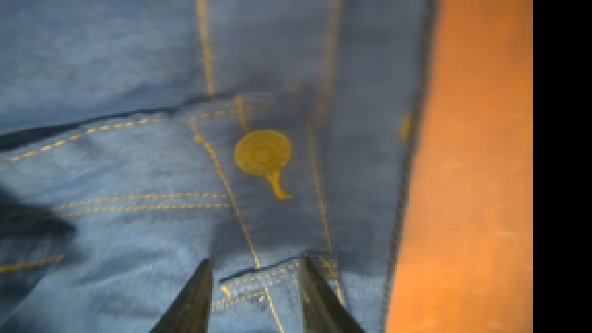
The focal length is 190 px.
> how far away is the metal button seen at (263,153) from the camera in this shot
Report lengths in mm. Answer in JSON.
{"answer_mm": 78}
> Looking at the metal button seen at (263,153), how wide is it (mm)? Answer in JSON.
{"answer_mm": 24}
